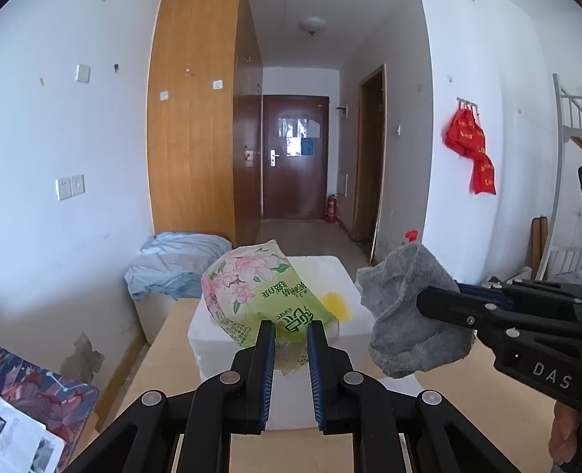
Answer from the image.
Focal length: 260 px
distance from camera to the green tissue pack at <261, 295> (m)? 0.13
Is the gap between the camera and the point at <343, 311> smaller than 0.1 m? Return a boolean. False
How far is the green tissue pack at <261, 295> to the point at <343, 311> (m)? 0.15
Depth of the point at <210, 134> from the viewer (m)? 1.47
